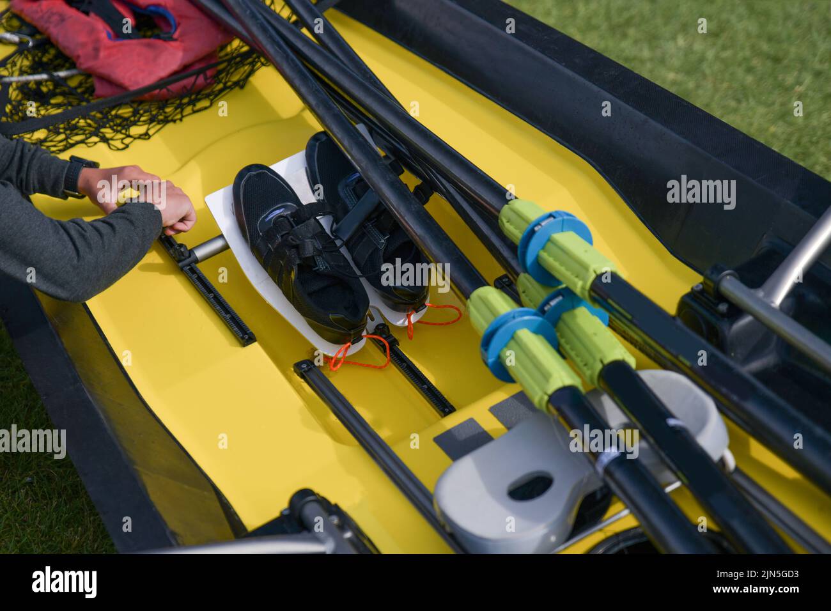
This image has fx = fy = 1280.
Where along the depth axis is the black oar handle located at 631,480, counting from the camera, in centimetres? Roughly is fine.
192 centimetres
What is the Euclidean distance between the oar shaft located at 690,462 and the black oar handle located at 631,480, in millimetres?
93 millimetres
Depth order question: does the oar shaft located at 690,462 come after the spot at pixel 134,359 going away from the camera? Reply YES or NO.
NO
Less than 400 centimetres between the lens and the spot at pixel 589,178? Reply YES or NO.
YES
